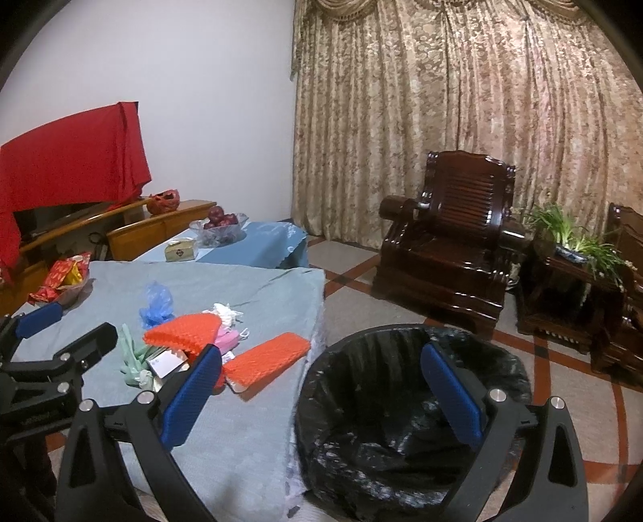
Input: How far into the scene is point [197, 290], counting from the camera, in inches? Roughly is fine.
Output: 24 in
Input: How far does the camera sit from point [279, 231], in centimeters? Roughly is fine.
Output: 112 cm
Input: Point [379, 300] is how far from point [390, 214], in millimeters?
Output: 535 mm
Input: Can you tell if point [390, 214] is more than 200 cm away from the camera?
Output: Nope
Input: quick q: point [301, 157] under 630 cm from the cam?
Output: Yep
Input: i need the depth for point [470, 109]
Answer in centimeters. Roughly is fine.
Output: 132 cm
